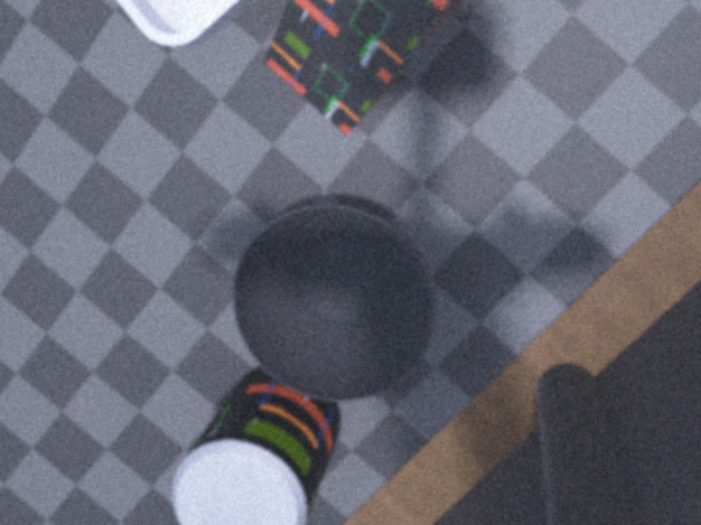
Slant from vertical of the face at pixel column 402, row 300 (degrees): 45°
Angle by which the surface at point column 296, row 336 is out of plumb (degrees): 39°
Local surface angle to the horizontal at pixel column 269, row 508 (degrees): 0°
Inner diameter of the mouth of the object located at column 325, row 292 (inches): 4 in
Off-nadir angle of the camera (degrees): 19°
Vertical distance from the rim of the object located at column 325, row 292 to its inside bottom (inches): 2 in
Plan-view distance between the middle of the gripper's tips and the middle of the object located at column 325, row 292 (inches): 4 in
